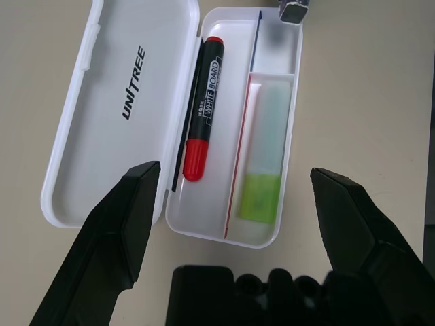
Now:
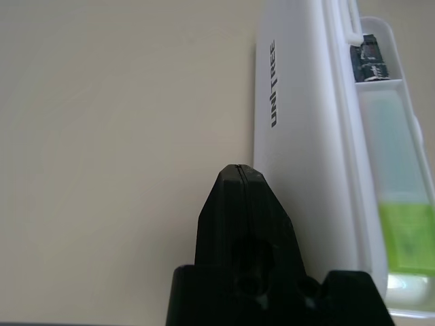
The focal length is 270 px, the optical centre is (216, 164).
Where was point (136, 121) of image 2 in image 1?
hidden
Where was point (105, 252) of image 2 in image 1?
hidden
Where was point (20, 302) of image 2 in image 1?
[32, 265]
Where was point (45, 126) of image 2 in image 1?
[14, 119]
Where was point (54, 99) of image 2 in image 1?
[16, 91]
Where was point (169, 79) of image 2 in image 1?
hidden
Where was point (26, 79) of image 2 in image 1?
out of view
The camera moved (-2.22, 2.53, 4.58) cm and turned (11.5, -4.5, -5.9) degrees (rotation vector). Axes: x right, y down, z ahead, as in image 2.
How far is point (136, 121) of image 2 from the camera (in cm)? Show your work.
Match in image 1: hidden, so can't triangulate
Estimated depth ≈ 22.1 cm
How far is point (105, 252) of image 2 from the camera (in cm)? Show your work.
Match in image 1: hidden, so can't triangulate
Estimated depth ≈ 17.6 cm
